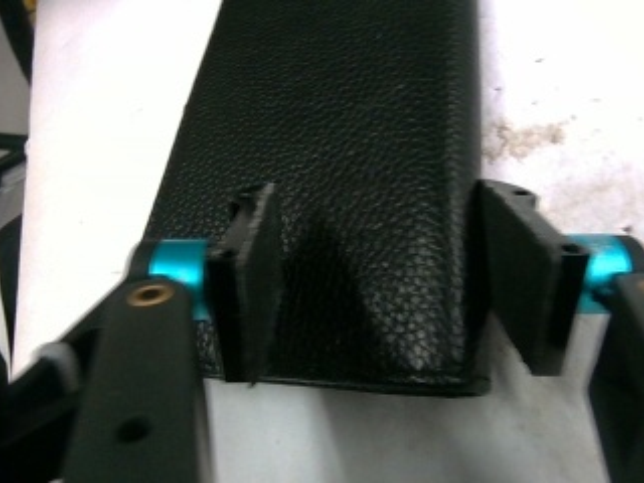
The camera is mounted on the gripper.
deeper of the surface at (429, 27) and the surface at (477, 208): the surface at (429, 27)
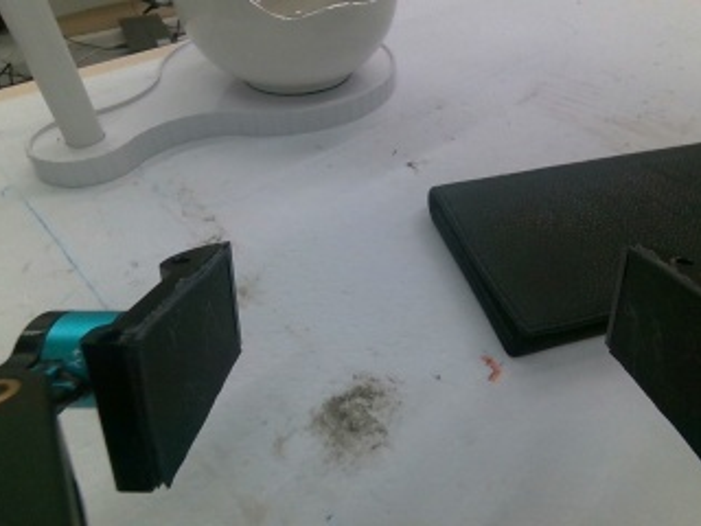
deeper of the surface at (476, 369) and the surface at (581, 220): the surface at (581, 220)
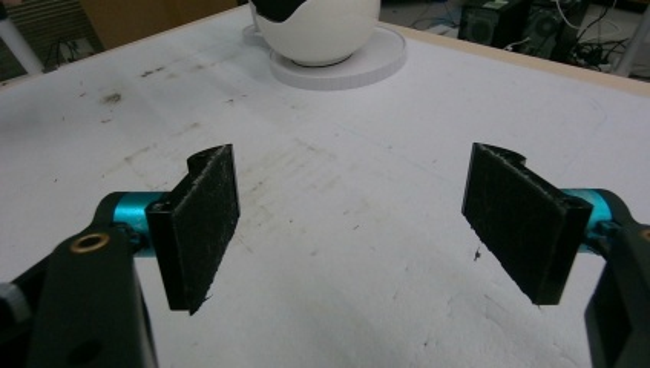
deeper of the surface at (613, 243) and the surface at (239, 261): the surface at (239, 261)
